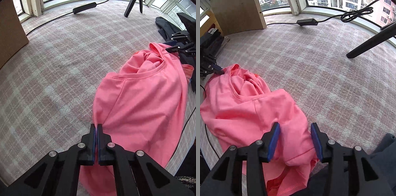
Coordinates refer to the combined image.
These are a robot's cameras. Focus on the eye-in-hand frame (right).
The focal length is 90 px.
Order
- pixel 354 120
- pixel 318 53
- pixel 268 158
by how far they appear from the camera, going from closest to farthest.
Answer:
pixel 268 158 < pixel 354 120 < pixel 318 53

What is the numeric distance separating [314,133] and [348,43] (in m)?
0.207

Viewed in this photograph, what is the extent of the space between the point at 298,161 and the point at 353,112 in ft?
0.347

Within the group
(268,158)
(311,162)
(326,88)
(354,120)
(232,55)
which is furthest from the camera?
(232,55)

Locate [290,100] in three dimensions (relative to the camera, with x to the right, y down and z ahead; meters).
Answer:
(-0.010, 0.004, 0.130)

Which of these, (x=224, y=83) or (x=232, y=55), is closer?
(x=224, y=83)

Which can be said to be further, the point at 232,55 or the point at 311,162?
the point at 232,55

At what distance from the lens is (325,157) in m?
0.061

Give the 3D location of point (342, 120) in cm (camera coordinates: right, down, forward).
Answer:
(6.8, 3.4, 12.6)

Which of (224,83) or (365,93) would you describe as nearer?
(365,93)

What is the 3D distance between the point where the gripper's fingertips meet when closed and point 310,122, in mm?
24

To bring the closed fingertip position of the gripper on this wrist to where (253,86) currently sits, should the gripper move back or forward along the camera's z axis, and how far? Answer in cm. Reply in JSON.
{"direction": "forward", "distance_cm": 2.6}

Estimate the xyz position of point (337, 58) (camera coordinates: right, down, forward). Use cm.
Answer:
(7.8, -7.7, 15.9)

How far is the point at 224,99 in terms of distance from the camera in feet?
0.453

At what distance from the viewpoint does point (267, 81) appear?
176mm

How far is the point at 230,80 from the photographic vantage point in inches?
6.30

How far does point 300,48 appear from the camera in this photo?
185mm

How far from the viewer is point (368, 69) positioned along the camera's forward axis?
5.46 inches

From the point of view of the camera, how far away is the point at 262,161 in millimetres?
59

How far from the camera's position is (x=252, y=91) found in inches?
5.96

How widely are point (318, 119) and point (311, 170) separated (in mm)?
80

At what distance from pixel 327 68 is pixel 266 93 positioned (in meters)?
0.117

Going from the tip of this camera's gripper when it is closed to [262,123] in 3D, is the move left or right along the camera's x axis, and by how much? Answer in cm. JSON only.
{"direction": "left", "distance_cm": 4.6}

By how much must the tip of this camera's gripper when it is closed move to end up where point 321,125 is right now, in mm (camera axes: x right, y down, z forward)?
(37, 1, 3)

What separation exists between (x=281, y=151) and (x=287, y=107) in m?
0.060

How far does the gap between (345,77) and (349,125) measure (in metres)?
0.082

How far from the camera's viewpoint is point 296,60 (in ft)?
0.578
